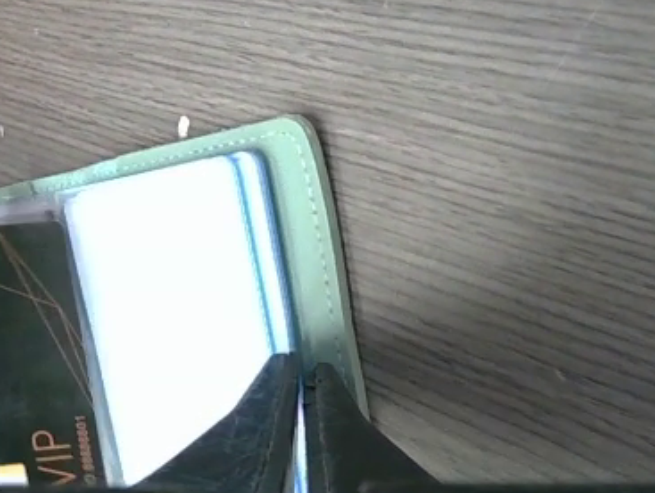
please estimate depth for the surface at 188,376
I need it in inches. 6.8 inches.
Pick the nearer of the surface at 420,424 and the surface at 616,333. The surface at 616,333.
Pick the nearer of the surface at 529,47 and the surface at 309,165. The surface at 529,47.
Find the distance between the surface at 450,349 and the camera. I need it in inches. 5.3 inches.
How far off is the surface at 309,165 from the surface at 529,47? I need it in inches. 1.9 inches.
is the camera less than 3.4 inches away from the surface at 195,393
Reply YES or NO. NO.
